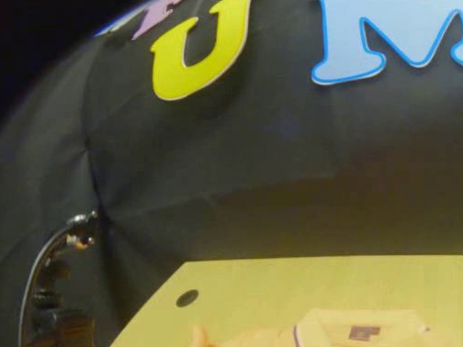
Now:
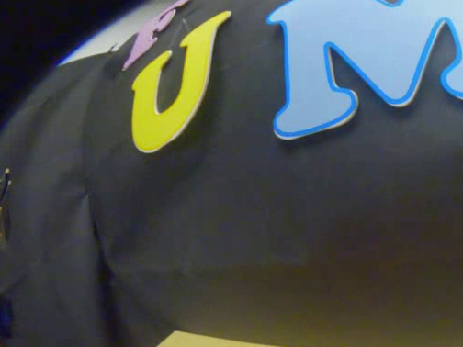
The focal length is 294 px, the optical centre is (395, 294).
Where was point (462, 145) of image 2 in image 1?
[462, 97]
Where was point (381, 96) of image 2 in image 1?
[405, 59]
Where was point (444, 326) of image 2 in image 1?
[442, 230]
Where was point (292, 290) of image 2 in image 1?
[316, 205]
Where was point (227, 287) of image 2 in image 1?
[250, 209]
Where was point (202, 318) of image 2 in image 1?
[218, 243]
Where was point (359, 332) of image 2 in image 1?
[371, 239]
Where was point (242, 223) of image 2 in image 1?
[273, 150]
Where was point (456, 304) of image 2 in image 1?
[452, 212]
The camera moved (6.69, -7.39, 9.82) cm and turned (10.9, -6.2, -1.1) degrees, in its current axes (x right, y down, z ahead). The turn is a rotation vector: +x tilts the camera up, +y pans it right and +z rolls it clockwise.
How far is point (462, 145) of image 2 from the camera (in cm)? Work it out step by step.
In image 1: (462, 97)
Lens distortion: too large to triangulate
Estimated depth: about 25.1 cm
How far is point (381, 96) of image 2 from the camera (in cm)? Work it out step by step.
In image 1: (405, 59)
Lens distortion: too large to triangulate
Estimated depth: about 23.8 cm
